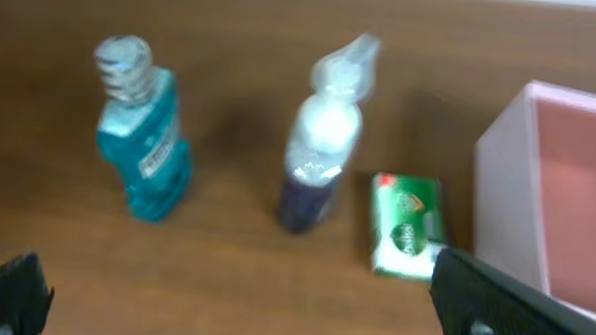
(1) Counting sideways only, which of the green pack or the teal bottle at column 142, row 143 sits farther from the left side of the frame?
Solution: The green pack
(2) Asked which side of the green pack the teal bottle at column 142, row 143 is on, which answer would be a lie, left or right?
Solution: Right
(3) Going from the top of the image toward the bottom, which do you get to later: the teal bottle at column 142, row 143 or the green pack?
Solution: The green pack
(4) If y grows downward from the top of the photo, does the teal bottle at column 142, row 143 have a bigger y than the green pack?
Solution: No
